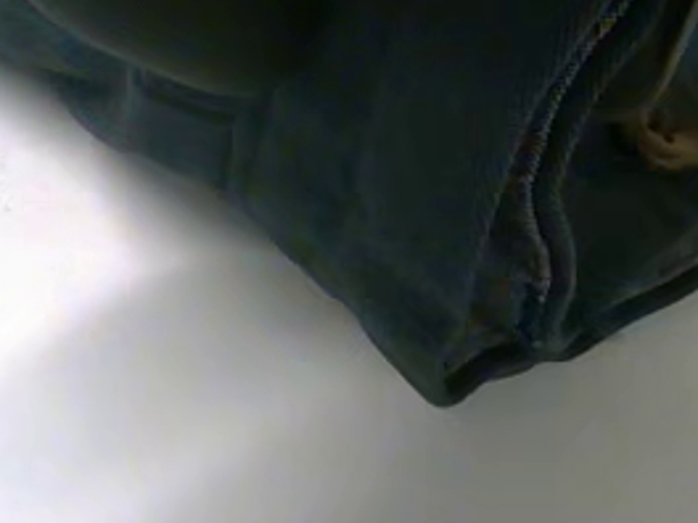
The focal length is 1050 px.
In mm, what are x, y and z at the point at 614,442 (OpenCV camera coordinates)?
(39, 27, 155)

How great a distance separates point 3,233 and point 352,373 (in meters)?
0.057

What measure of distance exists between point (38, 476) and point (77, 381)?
0.014 meters

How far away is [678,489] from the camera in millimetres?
151

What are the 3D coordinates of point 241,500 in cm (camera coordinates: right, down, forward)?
(-1.4, 3.1, 14.3)

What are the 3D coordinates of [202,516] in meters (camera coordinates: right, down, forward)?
(-0.018, 0.032, 0.141)

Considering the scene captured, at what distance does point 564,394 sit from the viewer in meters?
0.158

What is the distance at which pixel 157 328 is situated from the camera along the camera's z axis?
156 millimetres

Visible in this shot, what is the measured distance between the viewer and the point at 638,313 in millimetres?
169

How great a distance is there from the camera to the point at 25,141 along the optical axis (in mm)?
174

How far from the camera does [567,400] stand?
0.158 m

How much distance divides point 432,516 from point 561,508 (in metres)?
0.018

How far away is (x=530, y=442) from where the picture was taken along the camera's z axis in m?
0.153

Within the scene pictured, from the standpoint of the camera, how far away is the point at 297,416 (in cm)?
15.0

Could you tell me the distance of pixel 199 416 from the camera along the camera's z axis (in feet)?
0.488
